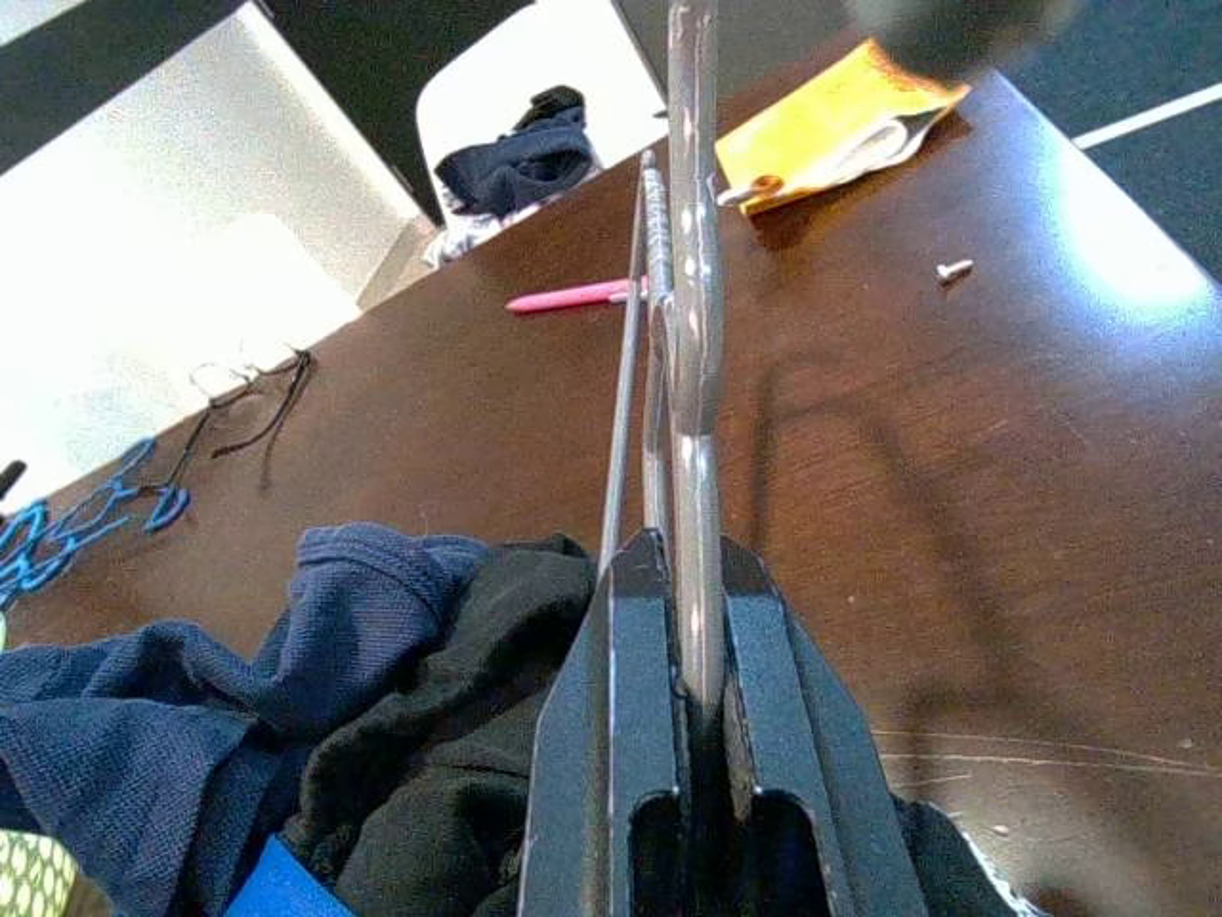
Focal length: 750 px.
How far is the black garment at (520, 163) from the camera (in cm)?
94.7
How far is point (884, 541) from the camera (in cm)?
24.3
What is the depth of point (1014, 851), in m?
0.170
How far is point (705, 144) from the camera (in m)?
0.090
